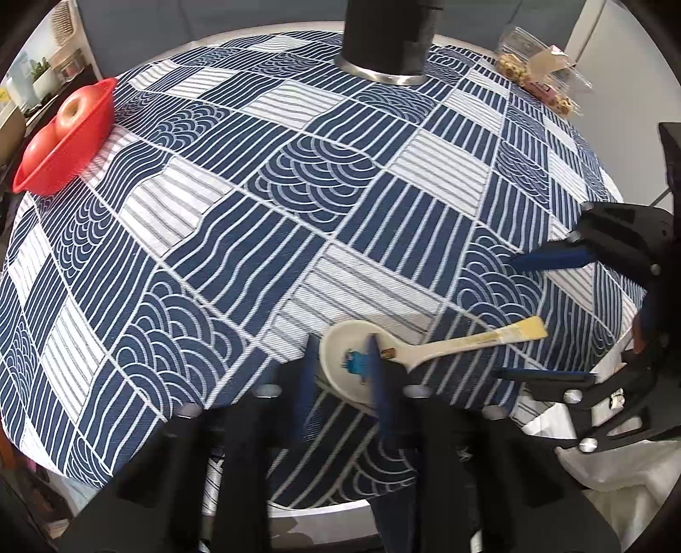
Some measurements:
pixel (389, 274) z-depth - 0.147 m
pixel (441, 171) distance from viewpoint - 0.184 m
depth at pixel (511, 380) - 0.119 m
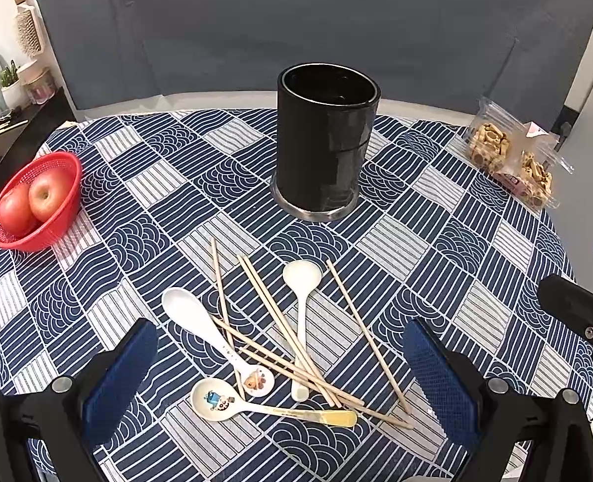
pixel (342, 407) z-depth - 0.257 m
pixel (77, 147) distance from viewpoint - 0.438 m
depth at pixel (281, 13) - 0.404 m
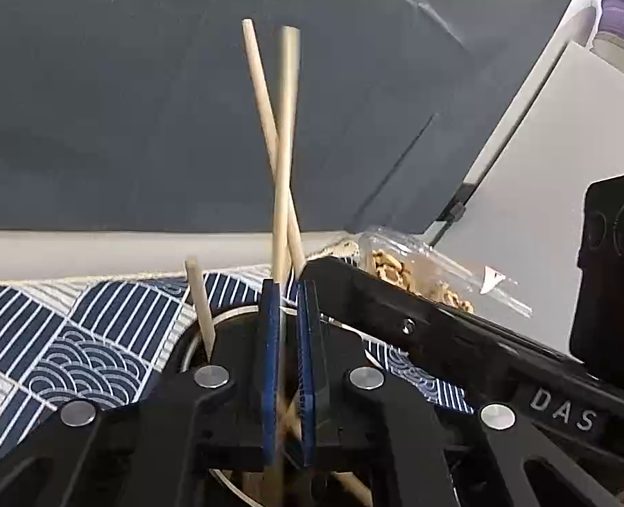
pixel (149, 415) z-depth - 0.068 m
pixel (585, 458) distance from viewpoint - 0.080 m
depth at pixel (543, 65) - 0.652 m
